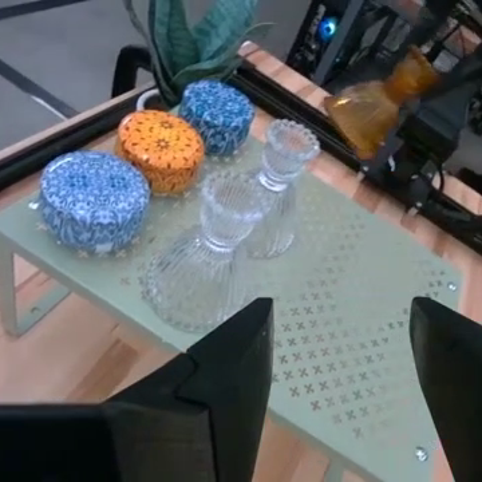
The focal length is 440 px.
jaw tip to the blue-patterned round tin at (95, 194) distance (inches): 8
